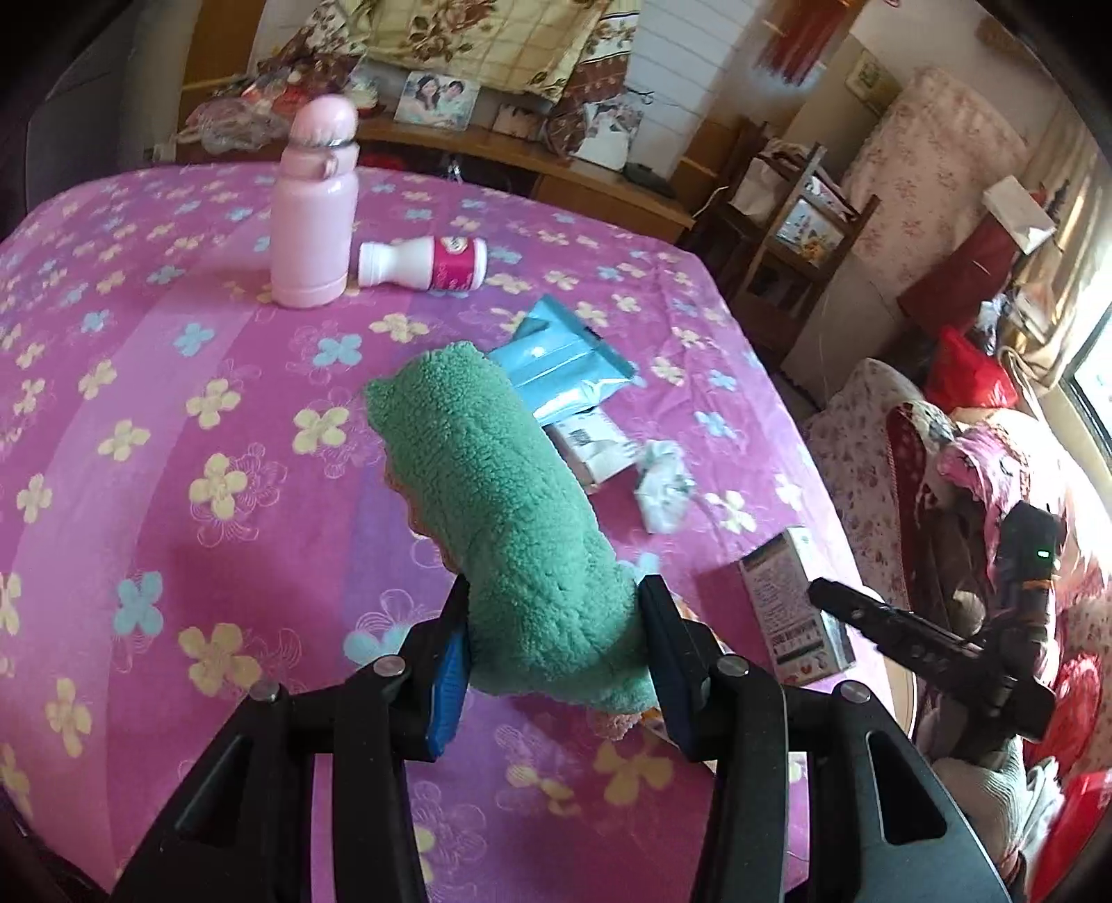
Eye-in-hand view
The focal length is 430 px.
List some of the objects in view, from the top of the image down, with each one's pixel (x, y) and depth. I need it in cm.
1. framed photo: [511, 120], 111.2 cm
2. pink thermos bottle: [314, 203], 21.2 cm
3. wooden chair: [736, 249], 121.1 cm
4. white plastic bottle: [458, 264], 31.7 cm
5. blue plastic packet: [560, 368], 26.0 cm
6. small white box: [593, 446], 27.0 cm
7. small white box: [805, 644], 22.1 cm

